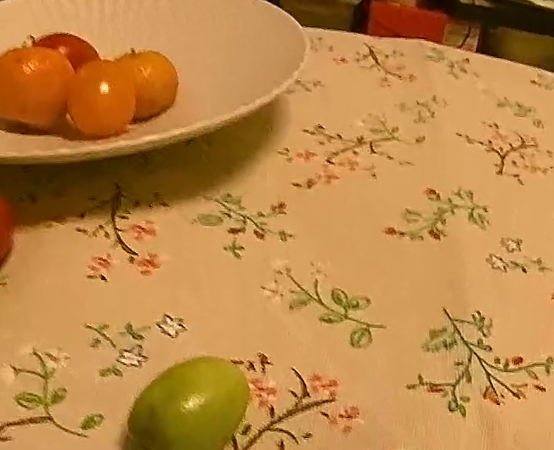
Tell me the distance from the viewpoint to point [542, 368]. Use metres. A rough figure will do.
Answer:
0.20
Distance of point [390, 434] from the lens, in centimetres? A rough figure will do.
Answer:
18
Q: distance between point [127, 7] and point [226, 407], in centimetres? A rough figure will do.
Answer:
29
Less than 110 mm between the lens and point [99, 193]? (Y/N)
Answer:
N
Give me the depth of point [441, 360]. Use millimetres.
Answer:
199
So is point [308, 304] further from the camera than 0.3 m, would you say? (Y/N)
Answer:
N
